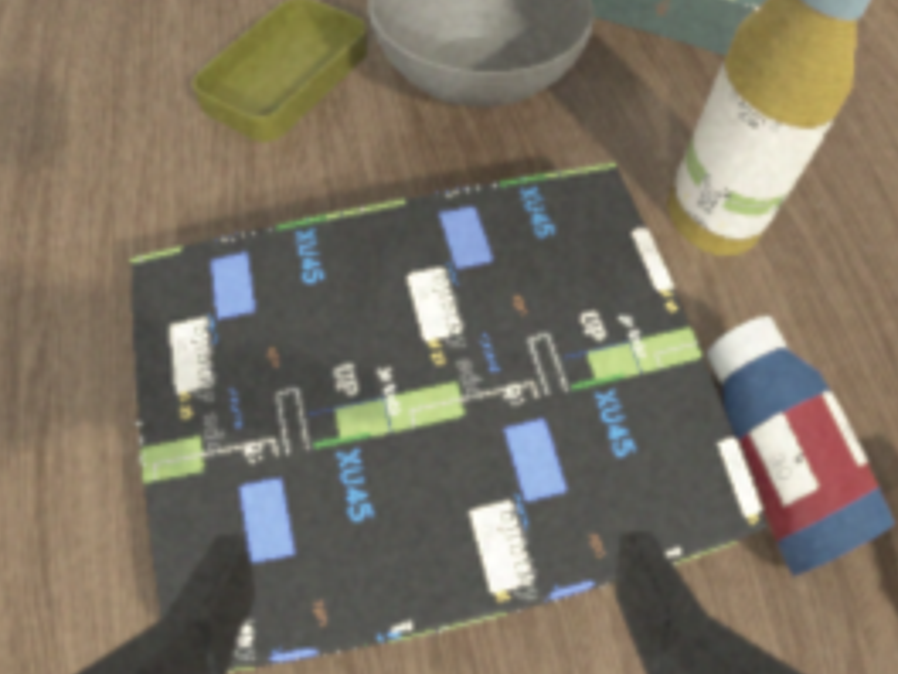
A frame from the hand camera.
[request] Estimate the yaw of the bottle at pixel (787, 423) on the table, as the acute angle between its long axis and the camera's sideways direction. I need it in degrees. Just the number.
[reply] 70
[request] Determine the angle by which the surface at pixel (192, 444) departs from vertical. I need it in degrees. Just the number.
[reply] 90
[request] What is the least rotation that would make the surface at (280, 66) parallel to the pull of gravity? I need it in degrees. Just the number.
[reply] 90
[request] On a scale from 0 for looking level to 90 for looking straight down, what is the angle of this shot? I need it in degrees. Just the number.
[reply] 64
